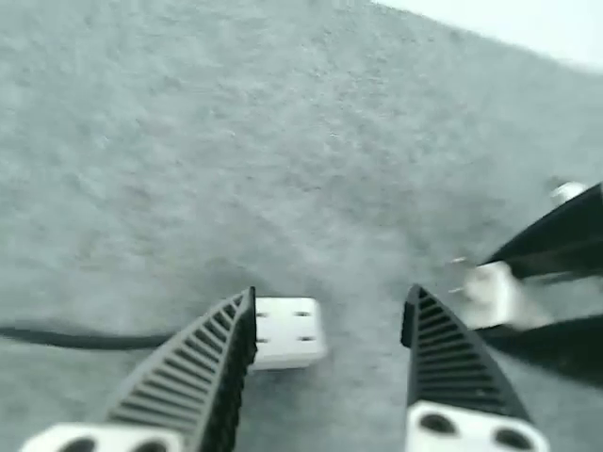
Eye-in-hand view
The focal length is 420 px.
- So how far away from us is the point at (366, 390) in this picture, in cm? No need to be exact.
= 19
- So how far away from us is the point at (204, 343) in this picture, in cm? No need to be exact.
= 10
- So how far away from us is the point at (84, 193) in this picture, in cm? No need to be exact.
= 19
